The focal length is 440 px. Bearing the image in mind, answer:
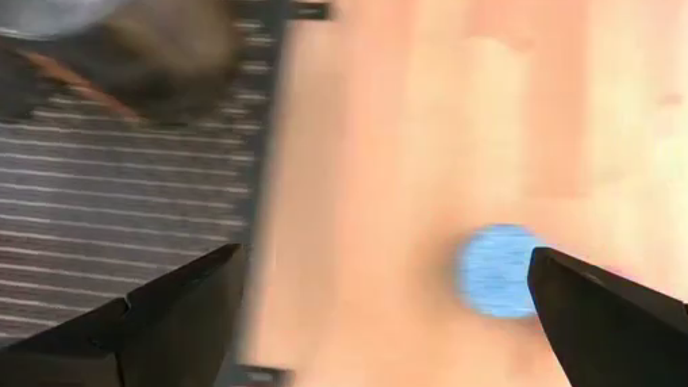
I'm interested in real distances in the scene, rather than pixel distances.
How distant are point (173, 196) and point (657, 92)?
1.189ft

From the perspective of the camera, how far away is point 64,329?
6.4 cm

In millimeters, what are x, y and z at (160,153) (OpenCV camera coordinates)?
(-92, -20, 219)

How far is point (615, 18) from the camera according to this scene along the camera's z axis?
355 mm

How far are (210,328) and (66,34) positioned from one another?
11.1 centimetres

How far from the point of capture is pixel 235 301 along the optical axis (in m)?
0.10

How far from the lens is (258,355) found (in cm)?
32.5

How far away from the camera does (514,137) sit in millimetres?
342

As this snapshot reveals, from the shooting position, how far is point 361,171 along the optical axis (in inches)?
13.69

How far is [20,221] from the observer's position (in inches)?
8.67

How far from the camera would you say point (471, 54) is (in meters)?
0.36

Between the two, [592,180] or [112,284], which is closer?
[112,284]

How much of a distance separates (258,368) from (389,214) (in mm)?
150

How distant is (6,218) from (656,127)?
1.423 ft

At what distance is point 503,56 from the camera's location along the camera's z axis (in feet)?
1.17

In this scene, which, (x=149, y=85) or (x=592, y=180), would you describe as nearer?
(x=149, y=85)

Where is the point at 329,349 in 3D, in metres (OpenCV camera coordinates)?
(-0.011, 0.114, 0.322)

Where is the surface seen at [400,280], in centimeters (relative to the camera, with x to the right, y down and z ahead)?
(4.2, 6.5, 32.8)

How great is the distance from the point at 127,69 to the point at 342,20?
25.1cm

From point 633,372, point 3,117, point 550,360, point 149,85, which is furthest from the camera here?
point 550,360

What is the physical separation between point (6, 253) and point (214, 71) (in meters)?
0.14

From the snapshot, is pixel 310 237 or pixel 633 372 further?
pixel 310 237

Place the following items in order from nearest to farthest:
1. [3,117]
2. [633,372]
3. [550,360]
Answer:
[633,372]
[3,117]
[550,360]
